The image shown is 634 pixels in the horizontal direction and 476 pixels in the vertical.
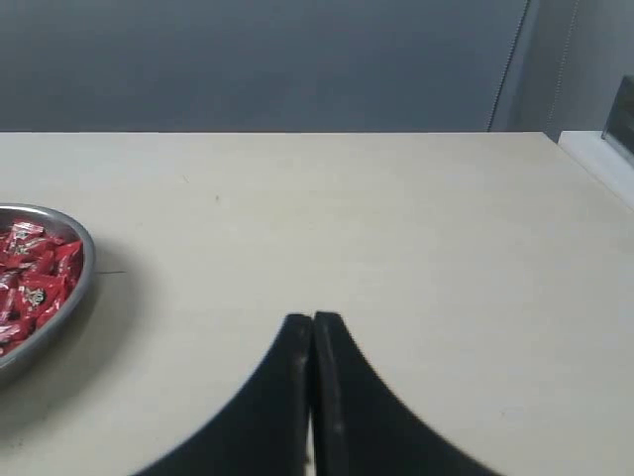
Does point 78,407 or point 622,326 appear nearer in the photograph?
point 78,407

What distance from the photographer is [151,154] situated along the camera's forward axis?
60.7cm

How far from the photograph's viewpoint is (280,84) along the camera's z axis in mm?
902

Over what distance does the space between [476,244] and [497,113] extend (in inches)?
24.63

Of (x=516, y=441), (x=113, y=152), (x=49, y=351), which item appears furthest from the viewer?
(x=113, y=152)

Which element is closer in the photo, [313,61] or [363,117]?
[313,61]

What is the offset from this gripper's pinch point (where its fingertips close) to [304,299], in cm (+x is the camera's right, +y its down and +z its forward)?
(-0.8, 3.5, 27.3)

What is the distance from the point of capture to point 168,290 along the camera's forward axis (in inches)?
15.76

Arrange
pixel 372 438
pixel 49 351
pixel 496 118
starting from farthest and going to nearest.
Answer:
pixel 496 118, pixel 49 351, pixel 372 438

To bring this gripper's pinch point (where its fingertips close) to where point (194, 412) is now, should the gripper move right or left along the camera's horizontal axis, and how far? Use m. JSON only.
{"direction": "left", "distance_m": 0.075}

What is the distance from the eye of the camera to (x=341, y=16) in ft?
2.808

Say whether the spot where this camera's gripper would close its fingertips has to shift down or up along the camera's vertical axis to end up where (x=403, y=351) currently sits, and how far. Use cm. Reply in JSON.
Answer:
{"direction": "down", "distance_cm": 6.4}

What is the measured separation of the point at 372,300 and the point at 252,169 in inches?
10.02

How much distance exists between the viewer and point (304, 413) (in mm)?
77

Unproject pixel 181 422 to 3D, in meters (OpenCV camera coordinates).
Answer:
(-0.082, 0.126, 0.301)

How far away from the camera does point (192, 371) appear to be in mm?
333

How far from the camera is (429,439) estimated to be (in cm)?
6.8

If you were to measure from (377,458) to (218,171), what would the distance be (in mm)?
534

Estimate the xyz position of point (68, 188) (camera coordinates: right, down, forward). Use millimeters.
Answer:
(-266, -31, 532)

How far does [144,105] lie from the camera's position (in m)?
0.887

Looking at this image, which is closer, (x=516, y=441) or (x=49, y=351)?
(x=516, y=441)

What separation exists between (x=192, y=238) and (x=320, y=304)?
0.488 ft

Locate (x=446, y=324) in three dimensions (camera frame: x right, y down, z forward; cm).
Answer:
(10.0, 8.2, 37.3)

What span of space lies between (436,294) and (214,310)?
0.589 ft

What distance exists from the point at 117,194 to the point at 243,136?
0.194 m

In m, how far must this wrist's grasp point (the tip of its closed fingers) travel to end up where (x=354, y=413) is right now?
0.046

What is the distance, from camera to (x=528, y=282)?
0.417 m
